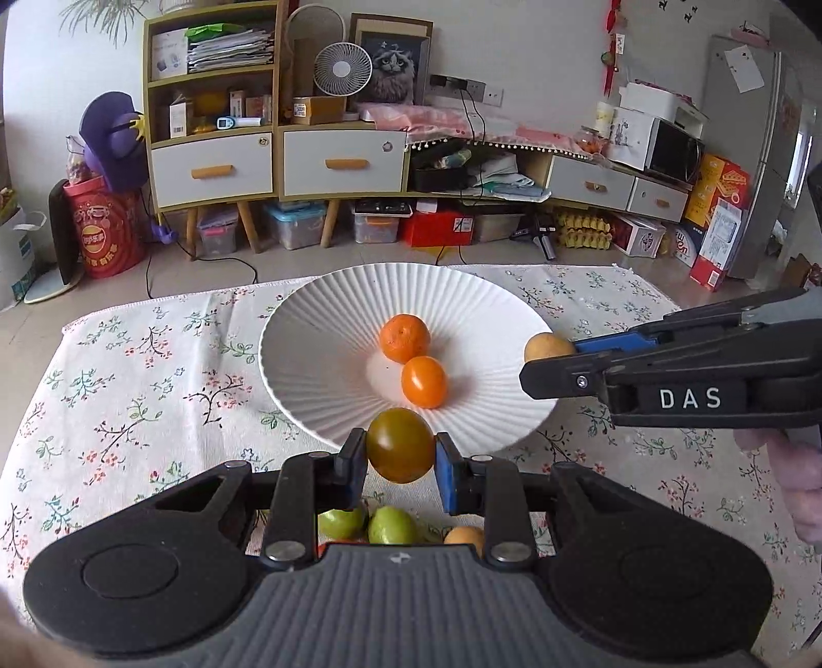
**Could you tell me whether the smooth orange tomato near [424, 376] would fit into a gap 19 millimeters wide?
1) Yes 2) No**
2) No

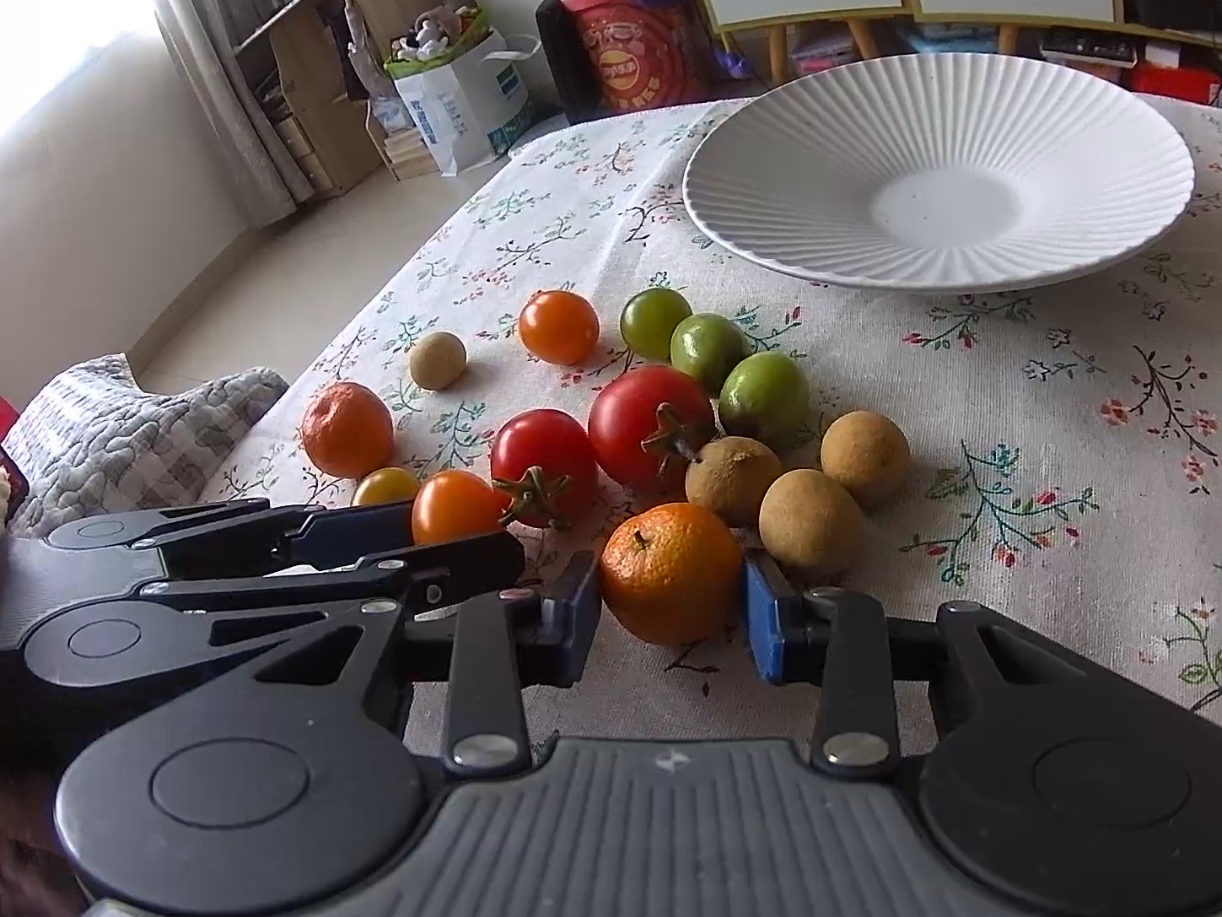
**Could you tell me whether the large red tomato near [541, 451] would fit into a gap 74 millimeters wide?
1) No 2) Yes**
2) Yes

